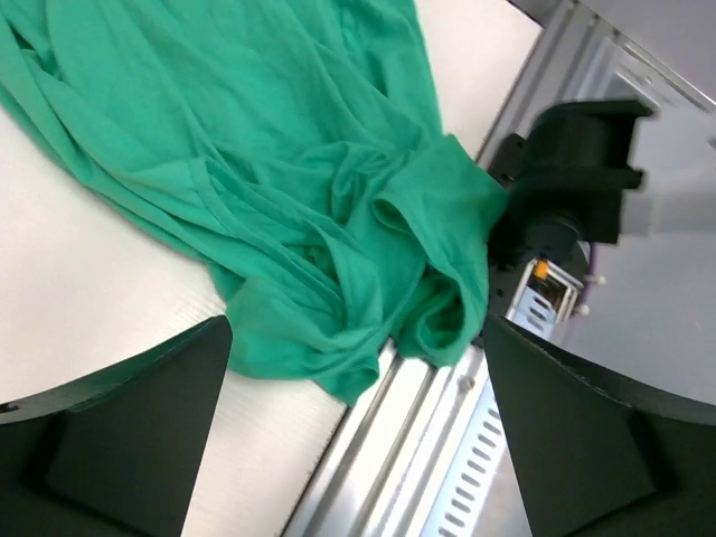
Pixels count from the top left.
### How far is point [114, 169] from me, looking through this camera, in mm?
277mm.

### Point [47, 446] is it farther from camera than point [201, 175]? (yes/no)
No.

### What's the depth of point [499, 396] in this frame, in mm?
136mm.

### Determine whether point [641, 464] is positioned at a distance of less than 100mm from the camera. (yes/no)
Yes.

### Between point [564, 85] and point [603, 473], which is further from where the shot was taken?
Point [564, 85].

